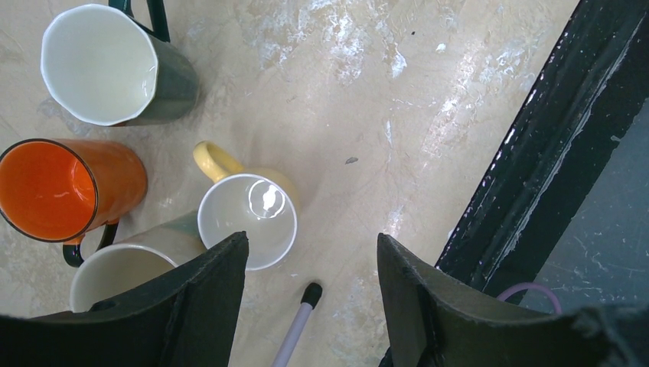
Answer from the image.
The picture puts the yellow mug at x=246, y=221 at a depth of 364 mm.
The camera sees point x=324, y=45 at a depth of 338 mm.
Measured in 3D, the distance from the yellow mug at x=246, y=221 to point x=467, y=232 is 250 mm.
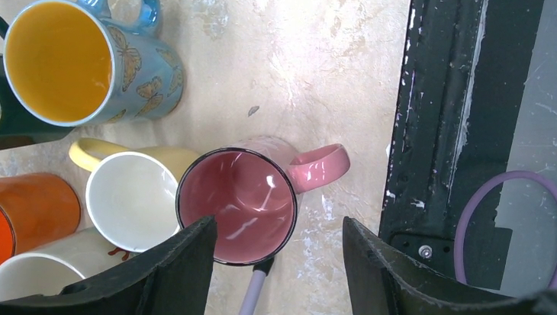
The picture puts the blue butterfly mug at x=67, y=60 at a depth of 283 mm.
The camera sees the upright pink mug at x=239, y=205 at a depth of 334 mm.
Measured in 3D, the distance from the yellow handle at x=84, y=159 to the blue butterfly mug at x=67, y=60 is 86 mm.
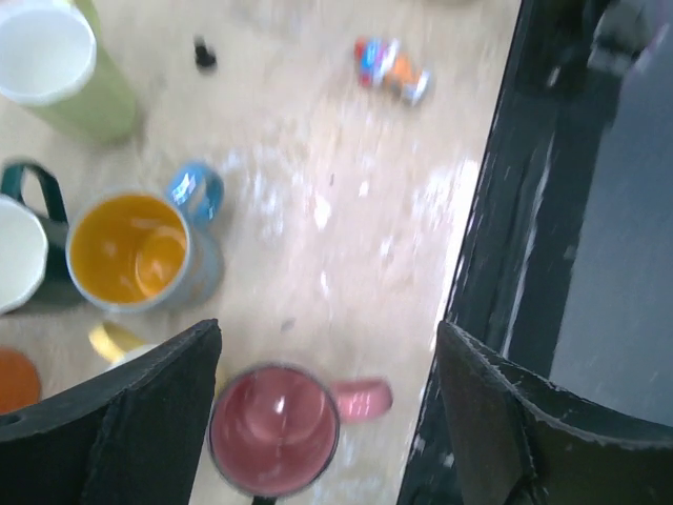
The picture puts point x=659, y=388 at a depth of 423 mm.
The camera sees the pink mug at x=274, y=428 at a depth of 401 mm.
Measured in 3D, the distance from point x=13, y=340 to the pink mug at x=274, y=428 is 249 mm.
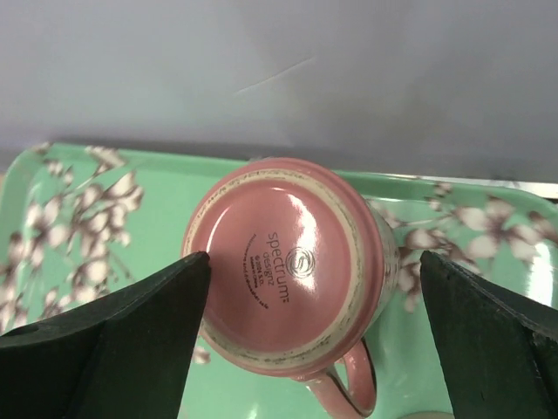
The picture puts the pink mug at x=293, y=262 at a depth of 136 mm.
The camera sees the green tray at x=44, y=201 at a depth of 356 mm.
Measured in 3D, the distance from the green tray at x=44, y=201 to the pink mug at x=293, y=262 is 307 mm.
